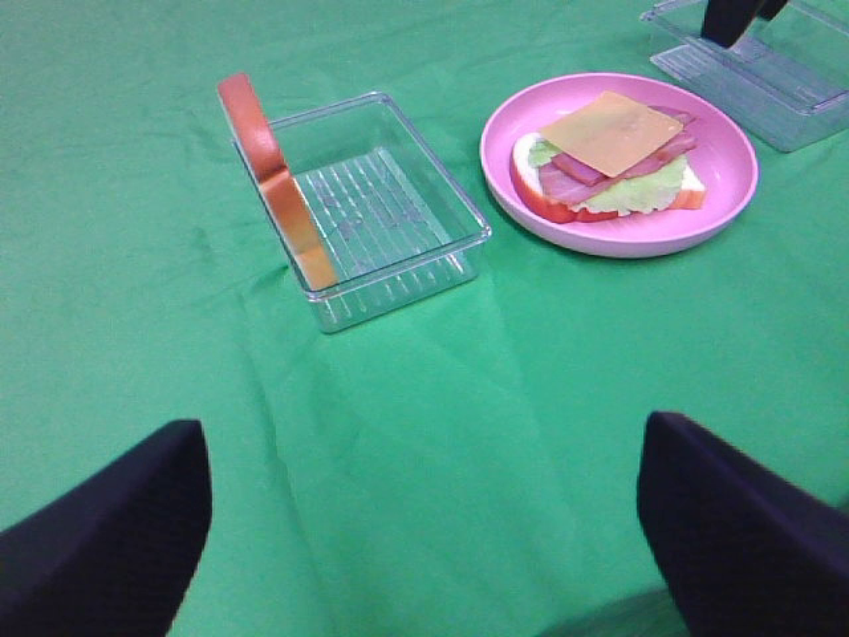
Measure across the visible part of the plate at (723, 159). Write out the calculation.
True size ≈ 20.8 cm
Edge pixels: (482, 165), (756, 165)
Size in the image = 756 − 482 = 274 px
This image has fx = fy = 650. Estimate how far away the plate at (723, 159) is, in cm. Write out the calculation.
Depth = focal length × true size / size in the image = 650 × 20.8 / 274 = 49.3 cm
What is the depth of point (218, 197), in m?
0.541
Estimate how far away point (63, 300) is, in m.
0.472
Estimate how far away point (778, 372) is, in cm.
41.7
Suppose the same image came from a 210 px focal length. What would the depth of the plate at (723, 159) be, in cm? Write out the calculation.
Depth = focal length × true size / size in the image = 210 × 20.8 / 274 = 15.9 cm
